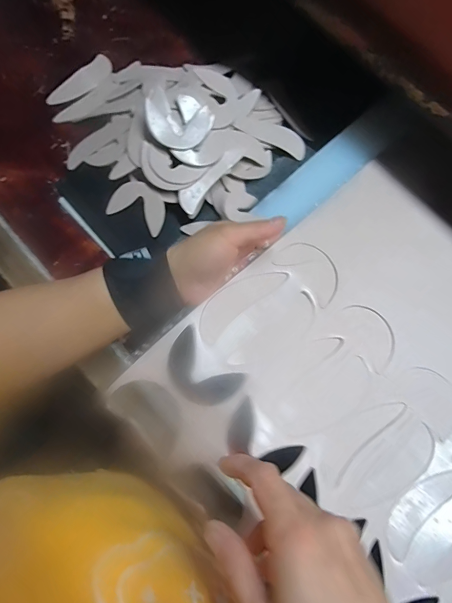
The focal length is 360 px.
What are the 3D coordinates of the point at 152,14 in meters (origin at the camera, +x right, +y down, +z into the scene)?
(-0.102, -0.401, 0.513)

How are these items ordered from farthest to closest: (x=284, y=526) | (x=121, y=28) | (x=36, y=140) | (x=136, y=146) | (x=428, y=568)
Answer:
(x=121, y=28)
(x=36, y=140)
(x=136, y=146)
(x=428, y=568)
(x=284, y=526)

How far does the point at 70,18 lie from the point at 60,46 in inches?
2.21

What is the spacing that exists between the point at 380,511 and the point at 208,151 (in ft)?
1.271

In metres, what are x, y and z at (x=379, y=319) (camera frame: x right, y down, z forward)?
(0.150, 0.018, 0.342)

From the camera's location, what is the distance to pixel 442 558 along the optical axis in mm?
285

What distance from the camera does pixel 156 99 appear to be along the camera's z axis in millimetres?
386

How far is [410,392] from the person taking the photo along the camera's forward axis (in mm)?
322

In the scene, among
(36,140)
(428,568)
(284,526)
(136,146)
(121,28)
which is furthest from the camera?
(121,28)

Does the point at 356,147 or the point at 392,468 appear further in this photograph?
the point at 356,147

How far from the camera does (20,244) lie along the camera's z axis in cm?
39.4

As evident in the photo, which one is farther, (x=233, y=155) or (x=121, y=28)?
(x=121, y=28)

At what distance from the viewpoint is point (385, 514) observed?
291 mm

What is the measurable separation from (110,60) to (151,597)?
0.569 metres

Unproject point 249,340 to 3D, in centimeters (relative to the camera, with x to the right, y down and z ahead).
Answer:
(2.1, 3.5, 31.3)

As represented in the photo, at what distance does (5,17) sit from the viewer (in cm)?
49.0

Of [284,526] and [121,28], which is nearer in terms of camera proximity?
[284,526]

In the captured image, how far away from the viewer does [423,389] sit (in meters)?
0.325

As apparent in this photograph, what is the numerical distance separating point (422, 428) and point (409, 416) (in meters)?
0.017

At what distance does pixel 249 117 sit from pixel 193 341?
29.1 cm

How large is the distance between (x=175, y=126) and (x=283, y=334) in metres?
0.250

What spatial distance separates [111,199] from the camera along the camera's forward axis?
41.0 centimetres

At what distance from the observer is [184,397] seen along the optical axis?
0.953 feet
